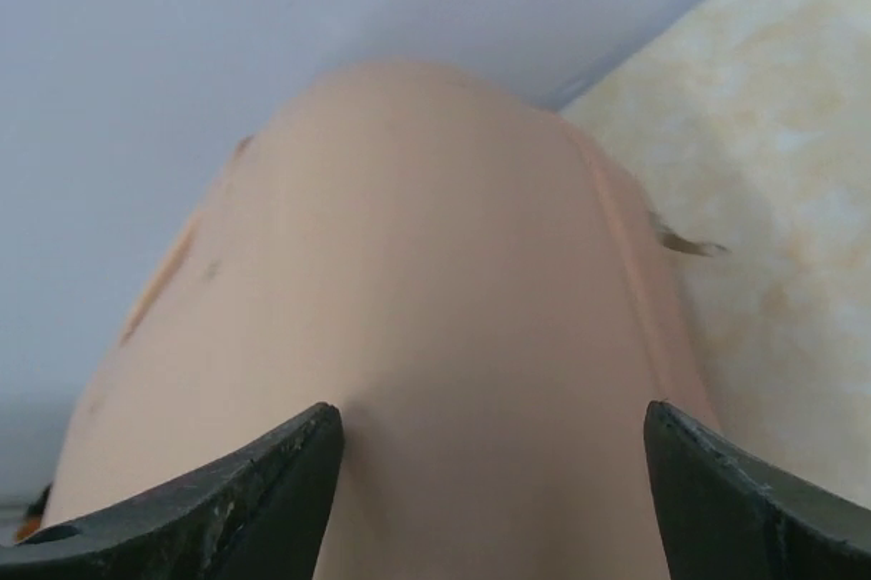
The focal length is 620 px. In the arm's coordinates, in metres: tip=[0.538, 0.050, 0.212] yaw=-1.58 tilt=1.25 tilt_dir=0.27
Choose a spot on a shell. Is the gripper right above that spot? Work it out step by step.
Shell: at (446, 342)
Spot straight below the gripper: (528, 421)
Gap right in the picture ≈ -0.015 m
Gap up in the picture ≈ 0.020 m
Picture right, in the arm's axes = (cos(yaw), sin(yaw)) = (cos(-1.58), sin(-1.58)) = (-0.009, -1.000)
Picture up, in the arm's axes = (-sin(yaw), cos(yaw)) = (1.000, -0.009)
Move = gap right × picture right + gap up × picture up = -0.015 × (-0.009, -1.000) + 0.020 × (1.000, -0.009) = (0.020, 0.015) m
Target = tip + move = (0.538, 0.050) + (0.020, 0.015) = (0.558, 0.065) m
Distance to move = √(0.020² + 0.015²) = 0.025 m
Lined up (within 0.02 m)? 0.025 ≥ 0.02, so no
